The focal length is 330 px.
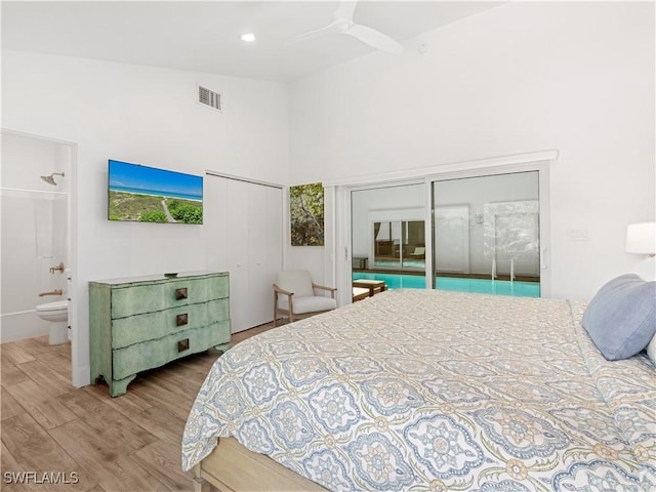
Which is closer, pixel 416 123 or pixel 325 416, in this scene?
pixel 325 416

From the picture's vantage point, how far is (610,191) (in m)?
2.87

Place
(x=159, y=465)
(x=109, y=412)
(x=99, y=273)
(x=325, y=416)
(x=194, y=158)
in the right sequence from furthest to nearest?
(x=194, y=158) → (x=99, y=273) → (x=109, y=412) → (x=159, y=465) → (x=325, y=416)

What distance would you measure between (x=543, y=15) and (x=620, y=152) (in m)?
1.47

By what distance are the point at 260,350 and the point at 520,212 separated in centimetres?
309

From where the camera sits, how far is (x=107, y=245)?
3.03 m

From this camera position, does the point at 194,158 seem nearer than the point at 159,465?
No

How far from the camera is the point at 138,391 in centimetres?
272

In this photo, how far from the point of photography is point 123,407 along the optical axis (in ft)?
8.06

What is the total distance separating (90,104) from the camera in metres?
2.93

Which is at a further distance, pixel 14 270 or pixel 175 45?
pixel 14 270

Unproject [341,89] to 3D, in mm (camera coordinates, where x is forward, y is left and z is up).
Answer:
(4402, -183, 2064)

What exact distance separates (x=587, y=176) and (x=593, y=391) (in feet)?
8.76

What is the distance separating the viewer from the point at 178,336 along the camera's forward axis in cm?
311

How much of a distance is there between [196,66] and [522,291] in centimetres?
420

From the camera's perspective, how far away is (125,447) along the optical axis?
198 cm

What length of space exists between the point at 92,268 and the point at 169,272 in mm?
706

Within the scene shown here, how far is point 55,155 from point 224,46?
117 inches

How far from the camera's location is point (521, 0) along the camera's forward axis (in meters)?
3.21

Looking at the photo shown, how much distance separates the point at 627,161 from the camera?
2.80 metres

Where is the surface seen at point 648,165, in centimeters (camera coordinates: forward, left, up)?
(272, -262, 66)

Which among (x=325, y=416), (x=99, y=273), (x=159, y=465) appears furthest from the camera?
(x=99, y=273)

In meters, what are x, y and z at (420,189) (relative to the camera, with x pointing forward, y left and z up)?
(4.03, -1.12, 0.69)
